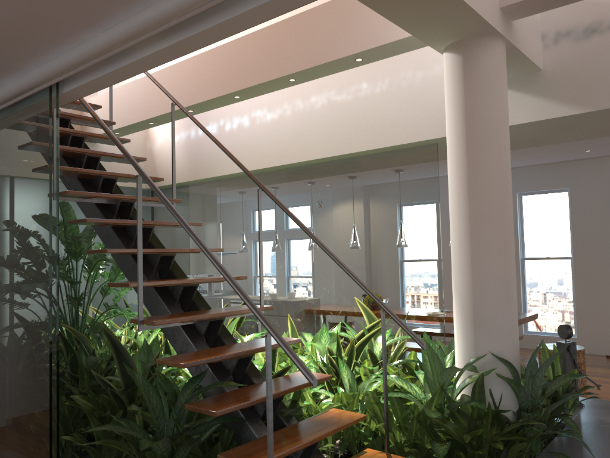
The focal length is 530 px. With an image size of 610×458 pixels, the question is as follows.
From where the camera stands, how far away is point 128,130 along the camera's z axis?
5.08 m

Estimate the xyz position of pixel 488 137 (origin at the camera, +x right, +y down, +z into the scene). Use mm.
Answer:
(946, -470, 2718)

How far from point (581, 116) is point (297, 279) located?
2578 mm

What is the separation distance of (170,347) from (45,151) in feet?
6.02

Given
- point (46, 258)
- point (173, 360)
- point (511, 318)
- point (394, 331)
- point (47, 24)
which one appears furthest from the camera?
point (394, 331)

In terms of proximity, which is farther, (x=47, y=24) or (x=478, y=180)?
(x=478, y=180)

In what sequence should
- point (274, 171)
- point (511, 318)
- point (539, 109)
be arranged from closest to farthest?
1. point (511, 318)
2. point (539, 109)
3. point (274, 171)

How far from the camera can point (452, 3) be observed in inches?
94.0

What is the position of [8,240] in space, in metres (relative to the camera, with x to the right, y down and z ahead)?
(-1.55, 0.06, 2.76)

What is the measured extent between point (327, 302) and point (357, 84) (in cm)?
181

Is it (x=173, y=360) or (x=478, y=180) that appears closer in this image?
(x=173, y=360)

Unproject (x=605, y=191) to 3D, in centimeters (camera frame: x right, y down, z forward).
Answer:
(413, -51, 727)

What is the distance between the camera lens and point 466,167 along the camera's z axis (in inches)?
108

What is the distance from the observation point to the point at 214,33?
1919 mm

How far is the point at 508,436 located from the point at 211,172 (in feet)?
12.4

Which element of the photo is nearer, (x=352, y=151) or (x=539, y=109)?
(x=539, y=109)

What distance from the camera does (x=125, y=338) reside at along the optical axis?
477 centimetres

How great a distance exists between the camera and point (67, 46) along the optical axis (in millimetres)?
2190

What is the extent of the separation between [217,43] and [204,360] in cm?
387

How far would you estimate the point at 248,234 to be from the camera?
5.15 meters

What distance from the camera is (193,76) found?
169 inches

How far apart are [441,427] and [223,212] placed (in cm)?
340

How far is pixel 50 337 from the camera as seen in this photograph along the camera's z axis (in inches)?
96.5
